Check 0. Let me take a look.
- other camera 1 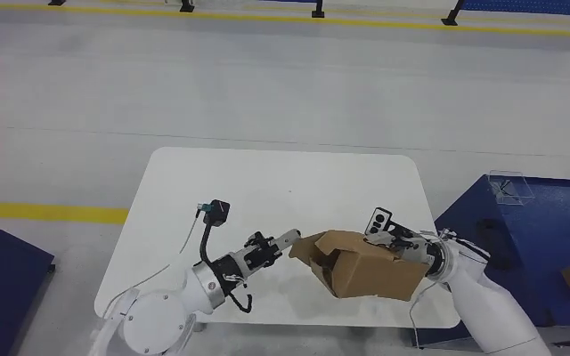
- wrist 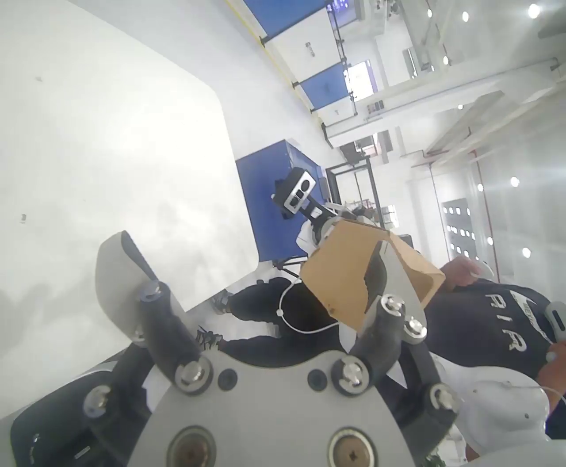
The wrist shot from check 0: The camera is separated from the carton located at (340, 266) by 7.8 inches.
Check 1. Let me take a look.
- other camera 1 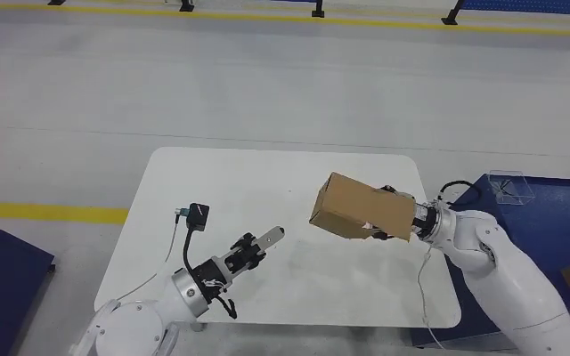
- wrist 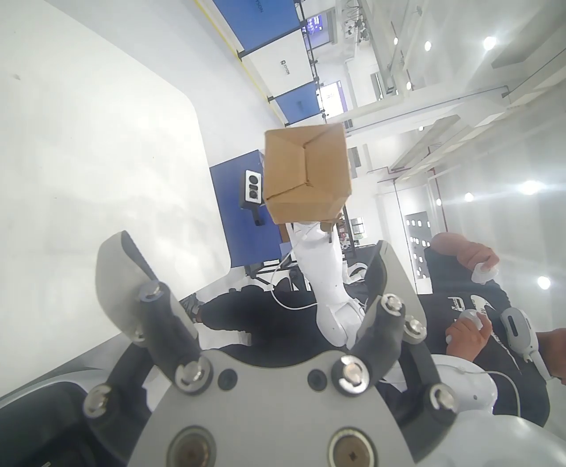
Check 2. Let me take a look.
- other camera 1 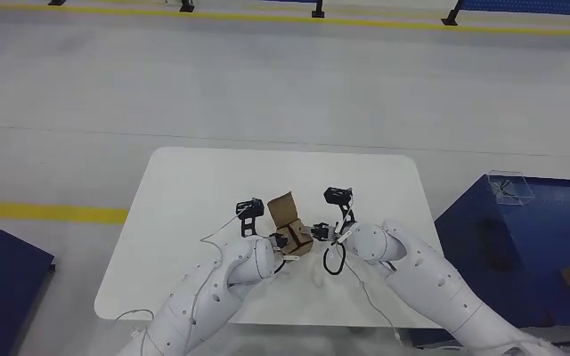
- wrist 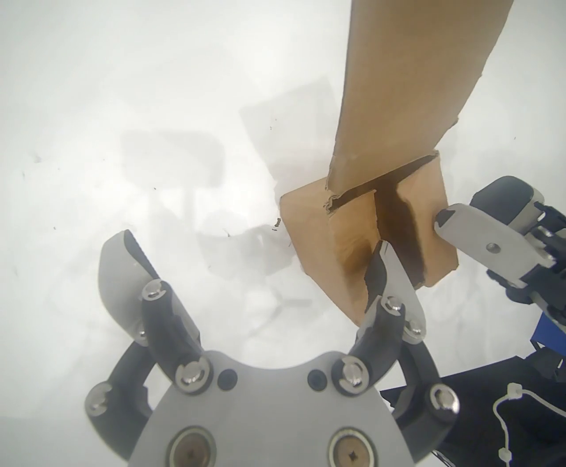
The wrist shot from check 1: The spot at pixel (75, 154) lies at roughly 13.1 inches from the camera.
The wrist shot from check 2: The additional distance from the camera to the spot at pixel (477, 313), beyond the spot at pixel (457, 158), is 2.4 inches.
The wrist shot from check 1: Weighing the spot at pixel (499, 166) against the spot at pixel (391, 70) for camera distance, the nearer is the spot at pixel (499, 166).
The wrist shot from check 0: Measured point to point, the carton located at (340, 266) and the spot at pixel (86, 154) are 16.0 inches apart.
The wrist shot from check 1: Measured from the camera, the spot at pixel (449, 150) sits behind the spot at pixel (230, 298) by 176.9 inches.
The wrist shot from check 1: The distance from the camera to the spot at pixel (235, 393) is 2.0 inches.
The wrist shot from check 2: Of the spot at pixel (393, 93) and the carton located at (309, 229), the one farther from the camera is the carton located at (309, 229).
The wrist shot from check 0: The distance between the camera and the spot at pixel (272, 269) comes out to 85.9 inches.
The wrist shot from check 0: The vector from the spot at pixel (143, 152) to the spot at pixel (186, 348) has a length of 17.9 inches.
